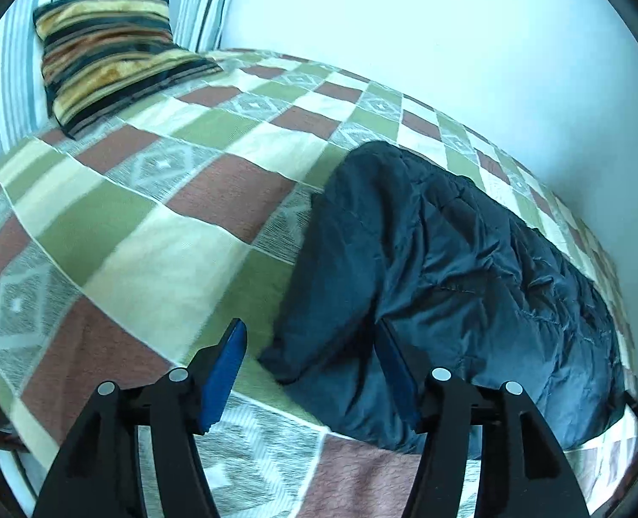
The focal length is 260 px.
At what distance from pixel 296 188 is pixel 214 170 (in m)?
0.088

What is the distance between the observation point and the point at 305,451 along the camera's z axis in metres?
0.119

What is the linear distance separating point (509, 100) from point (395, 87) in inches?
14.81

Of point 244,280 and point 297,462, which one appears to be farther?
point 244,280

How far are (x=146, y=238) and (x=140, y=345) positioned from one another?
0.292 ft

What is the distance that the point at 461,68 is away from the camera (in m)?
0.535

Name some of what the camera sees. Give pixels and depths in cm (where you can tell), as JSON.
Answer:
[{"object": "jacket", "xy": [460, 281]}, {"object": "bed", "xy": [140, 247], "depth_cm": 16.9}, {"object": "pillow", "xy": [106, 69]}]

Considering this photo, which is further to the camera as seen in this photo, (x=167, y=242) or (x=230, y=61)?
(x=230, y=61)

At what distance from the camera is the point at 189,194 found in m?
0.216

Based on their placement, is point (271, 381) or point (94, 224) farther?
point (94, 224)

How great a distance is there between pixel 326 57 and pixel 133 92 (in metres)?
0.605

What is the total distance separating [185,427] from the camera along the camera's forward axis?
50 mm

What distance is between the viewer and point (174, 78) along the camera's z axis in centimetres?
37.1

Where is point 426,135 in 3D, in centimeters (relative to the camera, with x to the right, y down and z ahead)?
(22.3, -25.4, 46.6)

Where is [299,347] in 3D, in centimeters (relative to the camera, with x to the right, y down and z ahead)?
(-1.0, 4.4, 12.6)

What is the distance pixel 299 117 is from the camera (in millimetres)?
370

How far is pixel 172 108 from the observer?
1.039 feet

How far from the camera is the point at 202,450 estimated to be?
10.3cm
